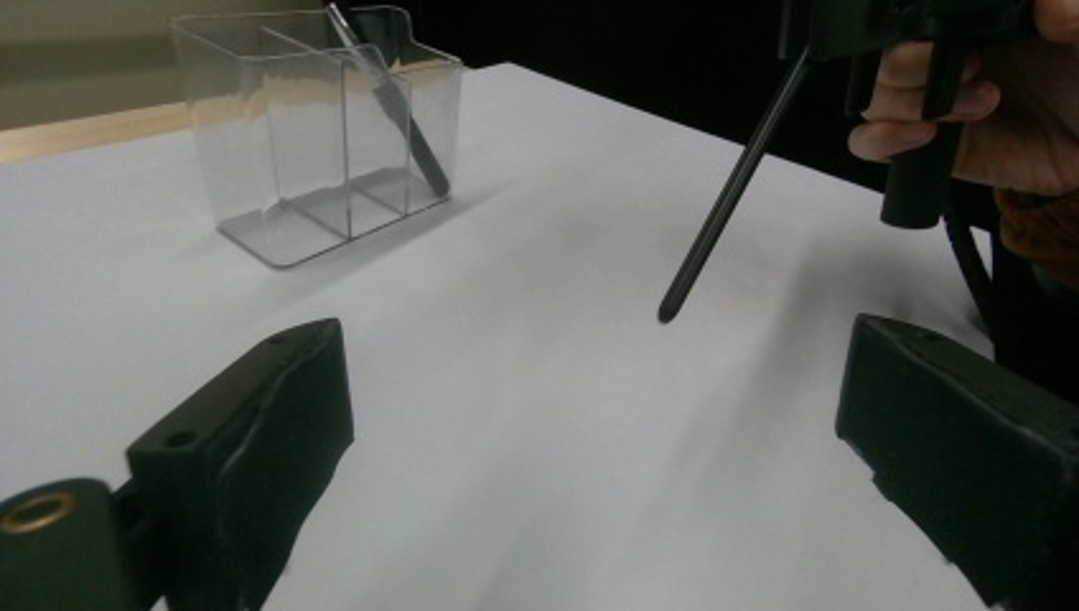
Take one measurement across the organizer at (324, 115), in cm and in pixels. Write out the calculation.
Actual size: about 13.2 cm
Edges: (198, 143), (457, 129)
Apparent size = sqrt((457 - 198)^2 + (143 - 129)^2) = 259 px
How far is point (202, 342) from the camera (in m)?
0.226
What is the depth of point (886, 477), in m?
0.083
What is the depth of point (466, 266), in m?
0.299
